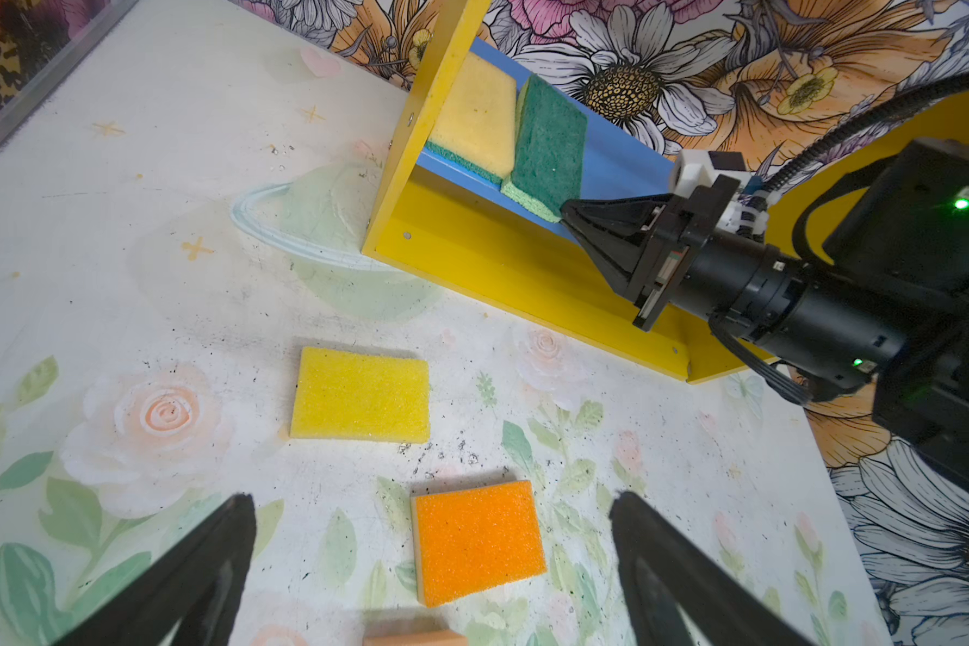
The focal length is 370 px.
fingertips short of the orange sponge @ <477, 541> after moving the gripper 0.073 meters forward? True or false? true
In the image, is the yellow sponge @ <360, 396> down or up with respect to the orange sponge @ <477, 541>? up
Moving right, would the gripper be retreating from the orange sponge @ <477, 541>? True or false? false
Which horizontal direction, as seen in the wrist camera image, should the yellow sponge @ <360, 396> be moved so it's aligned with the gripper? right
